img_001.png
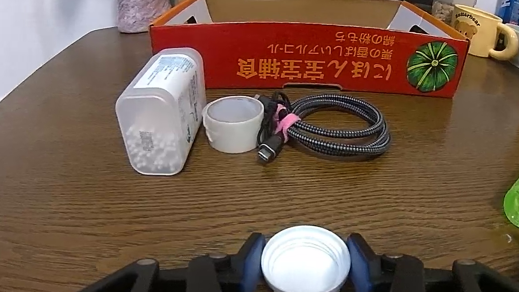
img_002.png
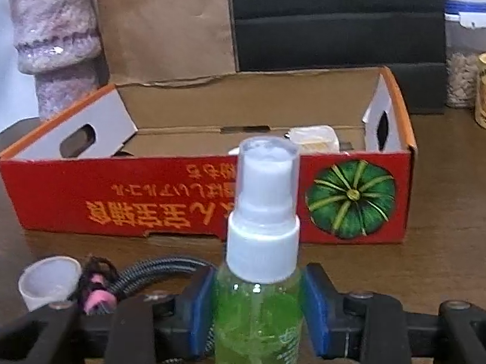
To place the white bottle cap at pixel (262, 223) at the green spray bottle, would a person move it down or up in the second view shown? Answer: down
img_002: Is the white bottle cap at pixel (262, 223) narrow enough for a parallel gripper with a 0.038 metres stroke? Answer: yes
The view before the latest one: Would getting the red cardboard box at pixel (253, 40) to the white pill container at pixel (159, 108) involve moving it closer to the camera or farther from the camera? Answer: closer
